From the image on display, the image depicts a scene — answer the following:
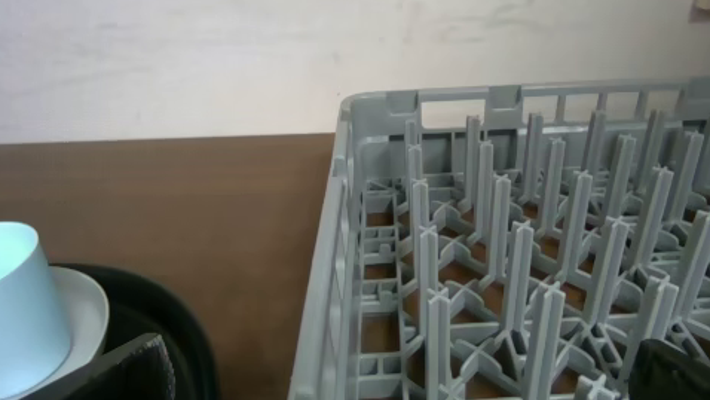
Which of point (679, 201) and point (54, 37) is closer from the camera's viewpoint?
point (679, 201)

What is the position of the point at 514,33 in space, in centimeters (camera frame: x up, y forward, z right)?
(19.7, 54.9, 18.9)

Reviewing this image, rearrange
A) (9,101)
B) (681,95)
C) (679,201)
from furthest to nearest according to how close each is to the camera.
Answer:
(9,101)
(681,95)
(679,201)

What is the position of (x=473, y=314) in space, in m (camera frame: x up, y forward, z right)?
(-0.076, 0.318, 0.079)

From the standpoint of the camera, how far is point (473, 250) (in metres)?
0.379

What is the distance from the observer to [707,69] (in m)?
0.547

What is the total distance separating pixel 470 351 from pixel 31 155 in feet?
2.046

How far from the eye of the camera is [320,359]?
0.623 feet

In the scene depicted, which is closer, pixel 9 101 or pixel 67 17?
pixel 67 17

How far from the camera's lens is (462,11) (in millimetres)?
542

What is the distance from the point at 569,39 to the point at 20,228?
555 millimetres

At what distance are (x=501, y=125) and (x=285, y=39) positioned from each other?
0.934 feet

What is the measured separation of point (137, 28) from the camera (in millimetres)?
593

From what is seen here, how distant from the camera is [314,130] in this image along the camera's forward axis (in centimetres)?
64.0

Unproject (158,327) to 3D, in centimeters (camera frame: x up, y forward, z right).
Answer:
(-8.7, 34.3, -13.3)

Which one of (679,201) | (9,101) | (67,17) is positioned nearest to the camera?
(679,201)

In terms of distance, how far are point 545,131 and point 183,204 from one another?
373 mm

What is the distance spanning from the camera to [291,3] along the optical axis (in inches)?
21.97

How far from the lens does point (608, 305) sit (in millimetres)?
284

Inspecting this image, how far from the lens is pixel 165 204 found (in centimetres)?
51.6

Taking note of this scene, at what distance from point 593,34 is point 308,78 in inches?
13.71

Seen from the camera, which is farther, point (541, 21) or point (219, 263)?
point (541, 21)

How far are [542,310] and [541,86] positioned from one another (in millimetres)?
278
